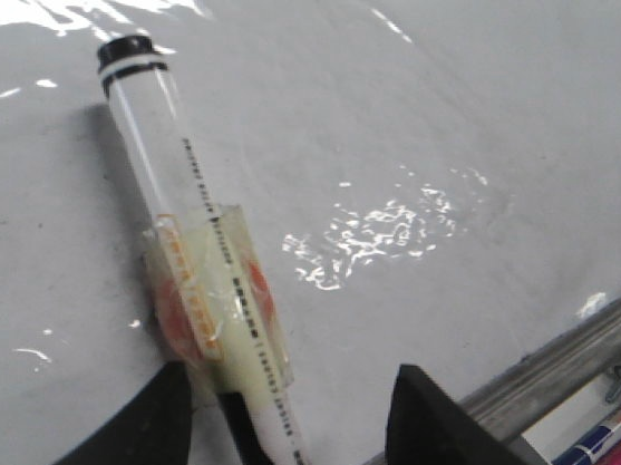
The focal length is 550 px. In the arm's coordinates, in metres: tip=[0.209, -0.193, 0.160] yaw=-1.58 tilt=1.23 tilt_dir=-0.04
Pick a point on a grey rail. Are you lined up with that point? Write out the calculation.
Grey rail: pixel (562, 351)
Going straight down, the gripper lands at: (280, 455)
Error right in the image ~ 0.115 m
Error up in the image ~ 0.073 m
Image right, in the arm's axes = (cos(yaw), sin(yaw)) = (cos(-1.58), sin(-1.58)) = (-0.009, -1.000)
Image up, in the arm's axes = (-sin(yaw), cos(yaw)) = (1.000, -0.009)
Move = error right * image right + error up * image up = 0.115 * (-0.009, -1.000) + 0.073 * (1.000, -0.009) = (0.072, -0.116) m
New position = tip + move = (0.209, -0.193) + (0.072, -0.116) = (0.281, -0.309) m
Length of the move = sqrt(0.072**2 + (-0.116)**2) = 0.137 m
Lined up (within 0.02 m)? 0.137 >= 0.02, so no
